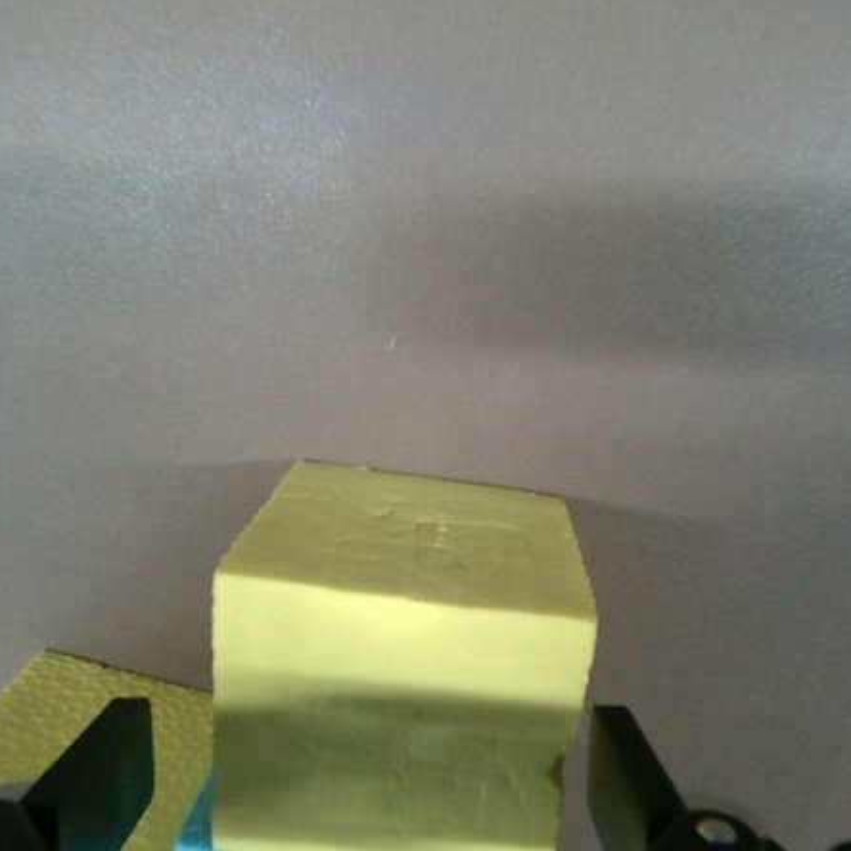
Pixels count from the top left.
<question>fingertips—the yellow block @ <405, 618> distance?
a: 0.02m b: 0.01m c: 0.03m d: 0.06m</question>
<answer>d: 0.06m</answer>
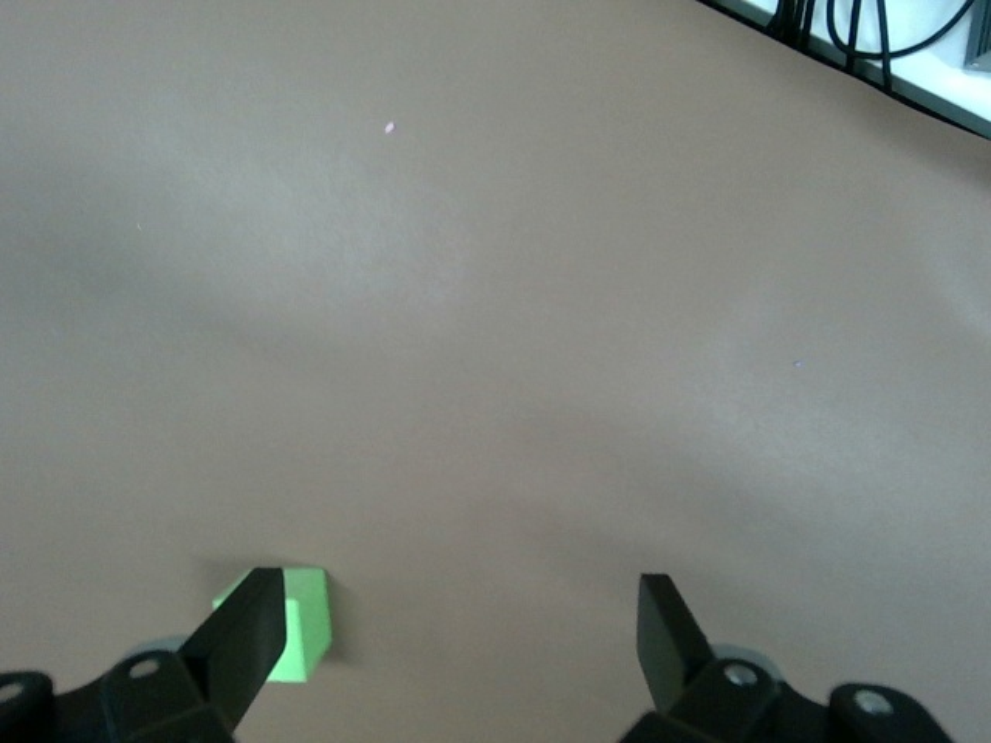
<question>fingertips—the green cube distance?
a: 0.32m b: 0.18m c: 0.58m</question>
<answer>a: 0.32m</answer>
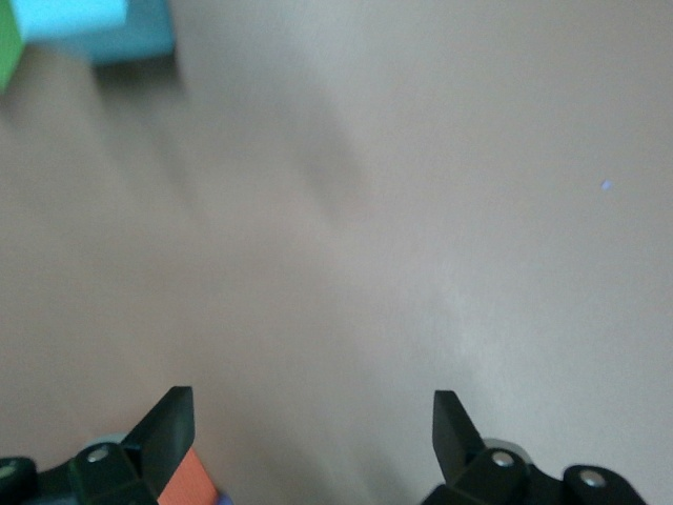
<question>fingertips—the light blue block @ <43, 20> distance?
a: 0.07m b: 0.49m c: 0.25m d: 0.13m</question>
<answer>c: 0.25m</answer>
